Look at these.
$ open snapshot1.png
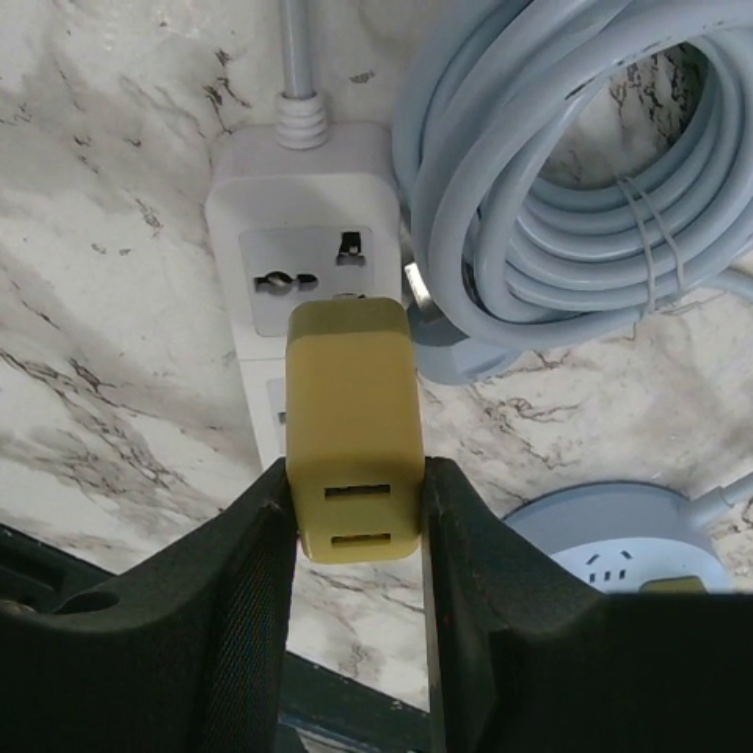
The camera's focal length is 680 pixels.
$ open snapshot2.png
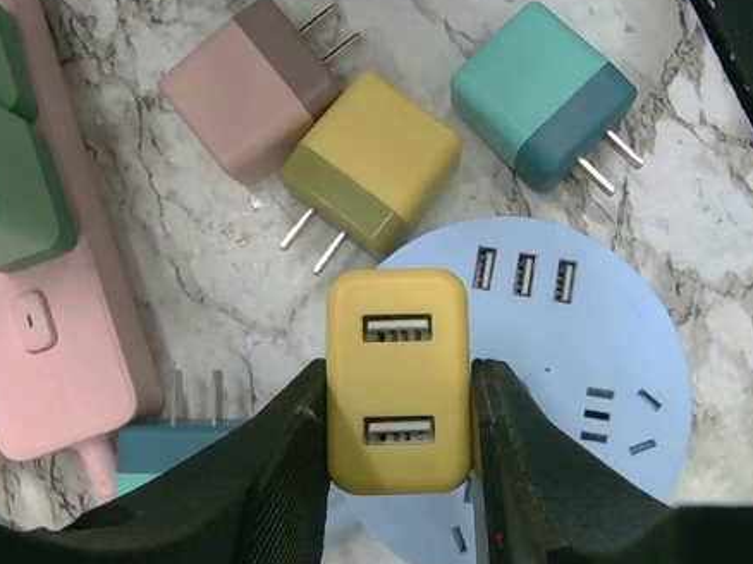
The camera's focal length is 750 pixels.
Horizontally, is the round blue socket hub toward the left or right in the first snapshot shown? Right
